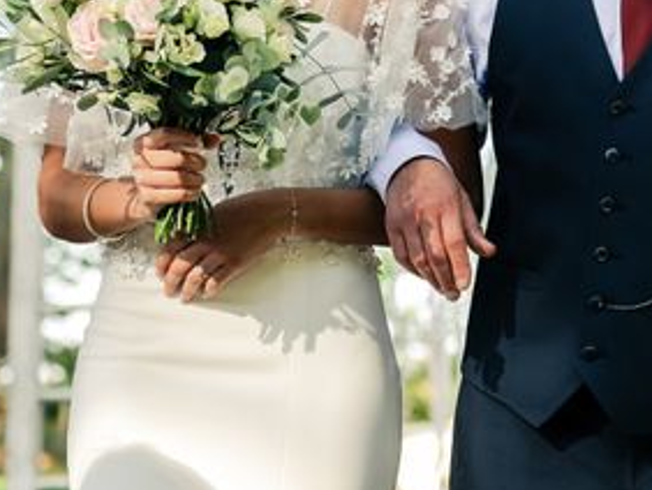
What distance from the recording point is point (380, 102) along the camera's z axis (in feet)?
13.8

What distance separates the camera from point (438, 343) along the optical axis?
1006 cm

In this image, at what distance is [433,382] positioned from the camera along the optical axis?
391 inches

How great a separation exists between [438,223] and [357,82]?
47cm

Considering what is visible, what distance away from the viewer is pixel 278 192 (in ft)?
13.5

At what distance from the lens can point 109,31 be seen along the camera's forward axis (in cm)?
375

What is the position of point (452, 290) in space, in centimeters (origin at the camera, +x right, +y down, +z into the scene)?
(19, 7, 382)

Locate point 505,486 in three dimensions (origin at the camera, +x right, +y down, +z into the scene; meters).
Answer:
(0.28, 0.38, 3.91)

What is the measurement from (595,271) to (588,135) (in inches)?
8.5

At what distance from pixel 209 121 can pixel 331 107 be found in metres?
0.39

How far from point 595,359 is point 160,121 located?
761 millimetres

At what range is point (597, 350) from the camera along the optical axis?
3.85 meters

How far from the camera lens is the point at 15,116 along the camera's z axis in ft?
14.0

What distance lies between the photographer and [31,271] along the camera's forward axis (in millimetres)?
10306

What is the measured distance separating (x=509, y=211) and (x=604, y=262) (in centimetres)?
21

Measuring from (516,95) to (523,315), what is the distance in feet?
1.17

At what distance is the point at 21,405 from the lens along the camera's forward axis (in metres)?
10.5

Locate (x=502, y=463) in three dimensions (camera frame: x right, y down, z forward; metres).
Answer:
(0.28, 0.34, 3.91)
